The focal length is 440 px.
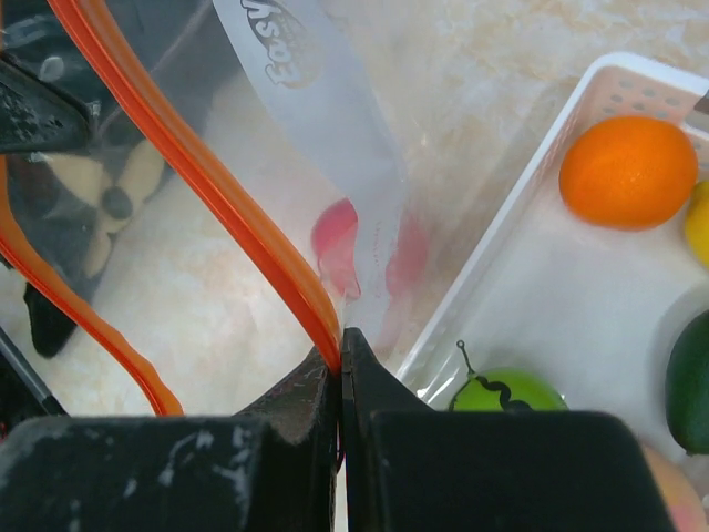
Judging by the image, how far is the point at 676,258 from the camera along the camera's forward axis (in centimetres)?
31.2

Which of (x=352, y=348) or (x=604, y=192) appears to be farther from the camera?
(x=604, y=192)

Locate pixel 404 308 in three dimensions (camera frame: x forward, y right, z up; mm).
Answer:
(362, 42, -32)

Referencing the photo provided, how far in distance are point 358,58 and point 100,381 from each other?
40.3cm

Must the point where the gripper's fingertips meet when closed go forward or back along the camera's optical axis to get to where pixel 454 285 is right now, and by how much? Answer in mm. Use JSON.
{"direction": "forward", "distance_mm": 124}

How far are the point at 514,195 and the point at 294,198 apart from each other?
204 millimetres

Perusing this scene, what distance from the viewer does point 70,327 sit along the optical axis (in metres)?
0.436

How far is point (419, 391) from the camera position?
34.7cm

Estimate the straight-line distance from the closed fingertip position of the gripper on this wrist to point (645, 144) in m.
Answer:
0.233

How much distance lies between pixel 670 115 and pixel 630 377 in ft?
0.587

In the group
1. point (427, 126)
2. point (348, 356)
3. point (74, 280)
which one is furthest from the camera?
point (74, 280)

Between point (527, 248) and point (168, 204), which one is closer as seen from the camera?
point (527, 248)

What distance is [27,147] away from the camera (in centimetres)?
13.8

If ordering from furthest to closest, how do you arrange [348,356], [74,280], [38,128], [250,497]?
[74,280], [38,128], [348,356], [250,497]

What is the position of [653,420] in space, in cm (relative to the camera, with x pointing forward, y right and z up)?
(30.2, 21.0, -10.6)

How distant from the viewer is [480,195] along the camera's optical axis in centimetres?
35.8

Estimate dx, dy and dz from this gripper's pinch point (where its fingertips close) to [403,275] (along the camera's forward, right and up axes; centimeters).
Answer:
(21.6, 4.5, 1.5)

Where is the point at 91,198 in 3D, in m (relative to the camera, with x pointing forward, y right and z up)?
(0.406, -0.249, 0.067)

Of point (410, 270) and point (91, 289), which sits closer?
point (410, 270)

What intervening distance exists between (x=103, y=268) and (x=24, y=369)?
0.140 meters

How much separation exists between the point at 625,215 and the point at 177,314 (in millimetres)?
378

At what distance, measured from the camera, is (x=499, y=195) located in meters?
0.354

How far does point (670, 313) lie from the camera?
1.012 ft

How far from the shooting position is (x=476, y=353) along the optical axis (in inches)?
13.32

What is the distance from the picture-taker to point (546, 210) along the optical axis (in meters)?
0.340

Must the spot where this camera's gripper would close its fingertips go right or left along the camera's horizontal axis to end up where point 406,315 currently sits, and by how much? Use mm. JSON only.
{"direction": "right", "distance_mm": 47}

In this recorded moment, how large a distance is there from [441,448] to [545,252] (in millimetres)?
337
